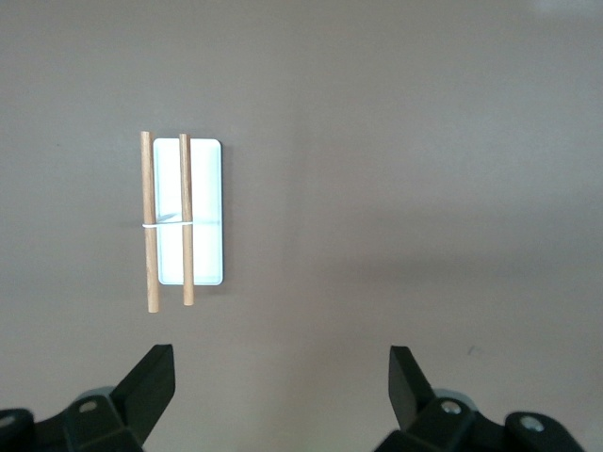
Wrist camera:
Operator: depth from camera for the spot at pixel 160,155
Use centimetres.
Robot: 58.8 centimetres.
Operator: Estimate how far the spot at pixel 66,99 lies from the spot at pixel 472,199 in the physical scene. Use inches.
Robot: 27.2 inches.
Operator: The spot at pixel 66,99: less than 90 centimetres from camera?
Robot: Yes.
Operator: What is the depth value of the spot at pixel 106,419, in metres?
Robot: 0.105 metres.
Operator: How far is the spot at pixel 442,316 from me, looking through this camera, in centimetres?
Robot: 65.4 centimetres.
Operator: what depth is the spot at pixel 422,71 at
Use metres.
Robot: 0.595 metres.
